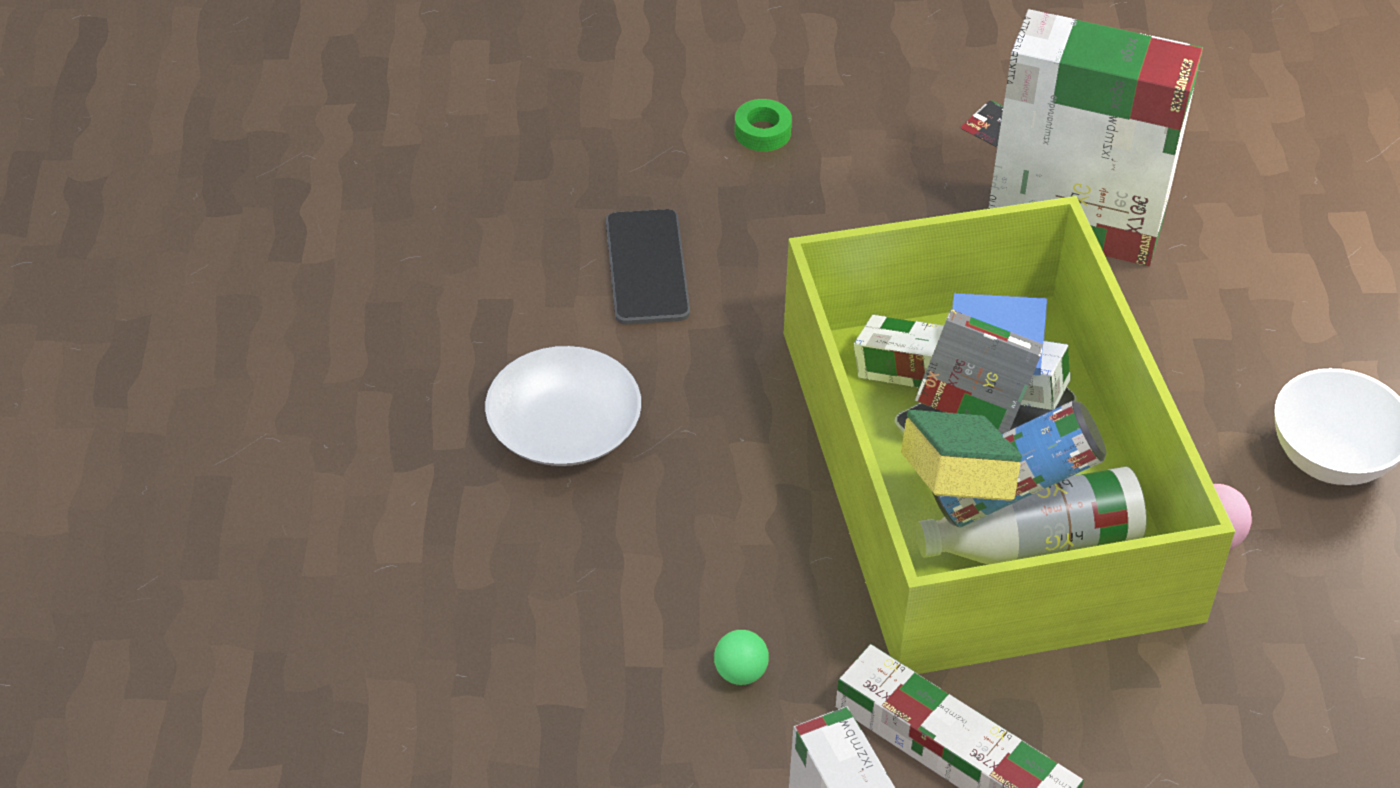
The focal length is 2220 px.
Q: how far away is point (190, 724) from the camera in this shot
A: It's roughly 1.72 m from the lens.
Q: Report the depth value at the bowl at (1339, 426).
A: That's 1.93 m.
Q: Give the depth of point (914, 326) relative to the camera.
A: The camera is 1.94 m from point (914, 326).
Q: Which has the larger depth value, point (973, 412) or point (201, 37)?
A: Farther: point (201, 37)
